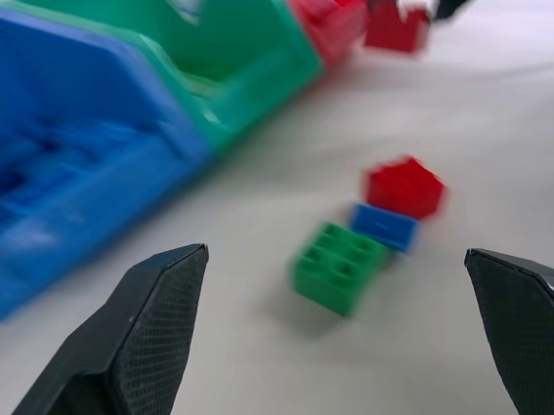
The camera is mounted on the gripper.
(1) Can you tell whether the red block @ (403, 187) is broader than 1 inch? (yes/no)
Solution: yes
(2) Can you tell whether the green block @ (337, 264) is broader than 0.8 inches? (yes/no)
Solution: yes
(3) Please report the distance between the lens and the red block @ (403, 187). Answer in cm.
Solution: 20.3
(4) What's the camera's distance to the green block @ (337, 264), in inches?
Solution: 6.6
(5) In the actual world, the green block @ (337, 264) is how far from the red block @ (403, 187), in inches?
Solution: 2.5
